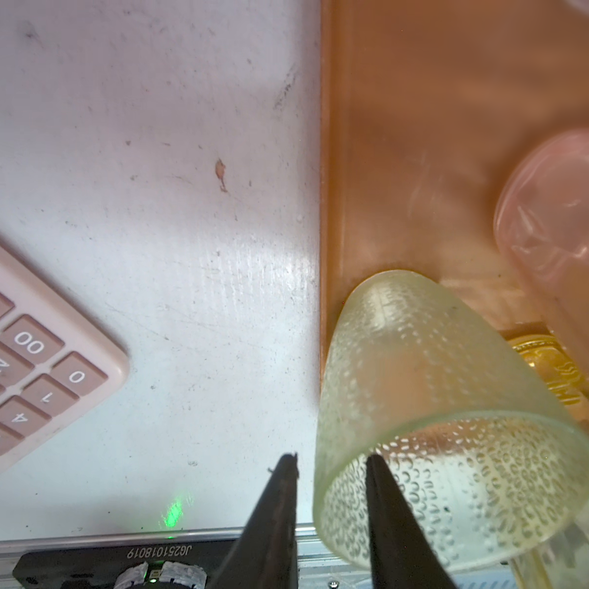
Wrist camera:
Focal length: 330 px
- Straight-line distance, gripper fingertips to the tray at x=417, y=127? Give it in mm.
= 110
